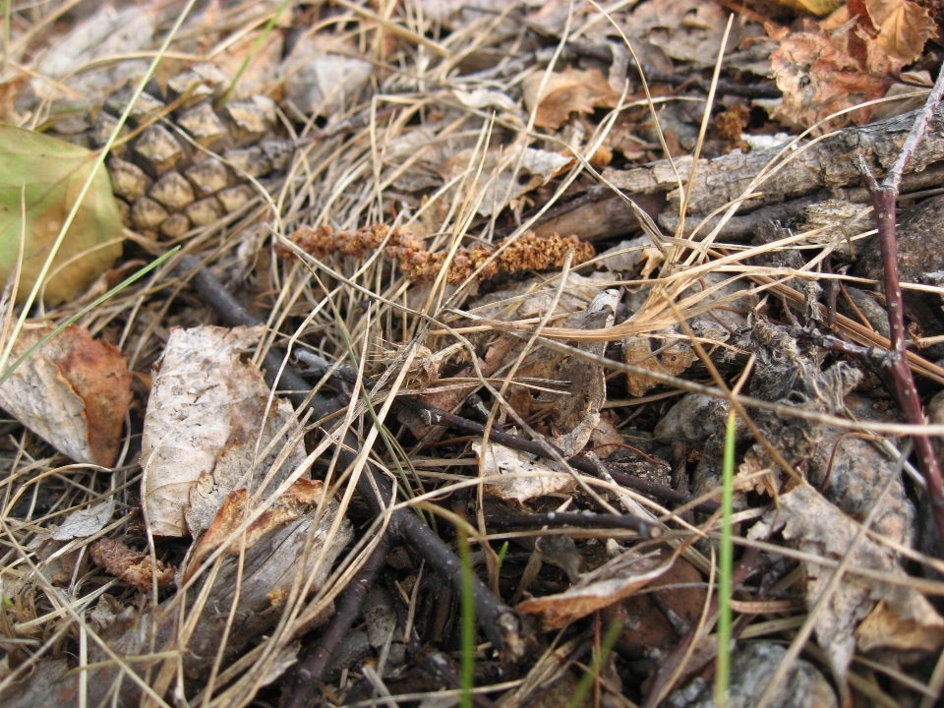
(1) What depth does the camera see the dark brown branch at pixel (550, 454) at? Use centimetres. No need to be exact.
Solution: 12 centimetres.
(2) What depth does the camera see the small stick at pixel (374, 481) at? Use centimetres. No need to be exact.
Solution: 13 centimetres.
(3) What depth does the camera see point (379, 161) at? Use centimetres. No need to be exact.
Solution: 19 centimetres.
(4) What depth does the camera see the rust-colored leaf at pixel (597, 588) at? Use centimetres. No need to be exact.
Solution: 11 centimetres.
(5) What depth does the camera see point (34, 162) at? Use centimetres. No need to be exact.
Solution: 17 centimetres.
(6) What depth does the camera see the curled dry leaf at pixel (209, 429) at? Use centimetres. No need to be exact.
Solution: 15 centimetres.
